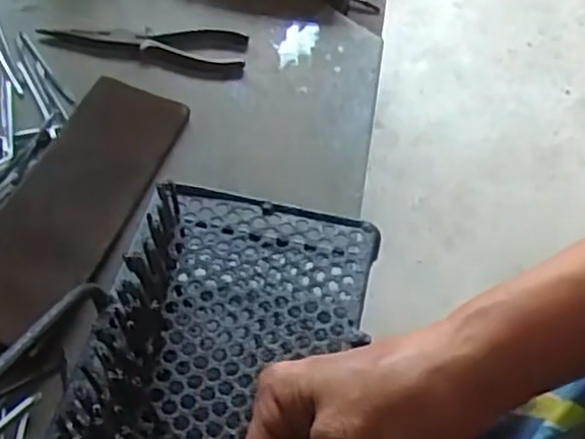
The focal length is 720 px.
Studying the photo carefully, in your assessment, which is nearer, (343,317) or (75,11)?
(343,317)

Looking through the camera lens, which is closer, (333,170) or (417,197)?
(333,170)

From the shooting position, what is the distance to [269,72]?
65.5 centimetres

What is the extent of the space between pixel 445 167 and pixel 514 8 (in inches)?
18.92

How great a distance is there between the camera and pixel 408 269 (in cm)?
117.2

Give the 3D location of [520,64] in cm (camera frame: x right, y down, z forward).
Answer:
(46.0, -31.2, 144.4)

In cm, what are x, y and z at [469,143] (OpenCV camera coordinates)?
(32.6, -13.9, 131.7)

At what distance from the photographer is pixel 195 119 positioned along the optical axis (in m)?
0.61

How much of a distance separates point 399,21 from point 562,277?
1.30 m

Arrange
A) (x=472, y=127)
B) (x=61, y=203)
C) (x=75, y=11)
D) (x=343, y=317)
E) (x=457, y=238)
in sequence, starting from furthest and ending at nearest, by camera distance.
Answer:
(x=472, y=127) > (x=457, y=238) > (x=75, y=11) > (x=61, y=203) > (x=343, y=317)

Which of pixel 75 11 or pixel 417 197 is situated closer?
pixel 75 11

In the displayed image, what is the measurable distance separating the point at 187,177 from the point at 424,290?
65.0 centimetres

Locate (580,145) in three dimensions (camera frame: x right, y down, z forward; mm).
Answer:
(532, -136, 1323)

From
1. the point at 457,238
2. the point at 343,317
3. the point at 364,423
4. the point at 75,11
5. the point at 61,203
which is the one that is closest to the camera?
the point at 364,423

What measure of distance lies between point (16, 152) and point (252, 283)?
10.05 inches

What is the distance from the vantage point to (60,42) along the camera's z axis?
2.161ft

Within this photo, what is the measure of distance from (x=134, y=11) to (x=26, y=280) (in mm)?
299

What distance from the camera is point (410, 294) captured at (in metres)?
1.13

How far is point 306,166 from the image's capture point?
59.6 cm

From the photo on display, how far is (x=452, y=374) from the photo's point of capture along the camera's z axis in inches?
11.45

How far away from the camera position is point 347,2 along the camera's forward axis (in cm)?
72.4

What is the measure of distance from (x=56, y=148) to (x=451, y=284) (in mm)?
749

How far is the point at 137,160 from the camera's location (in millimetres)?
578
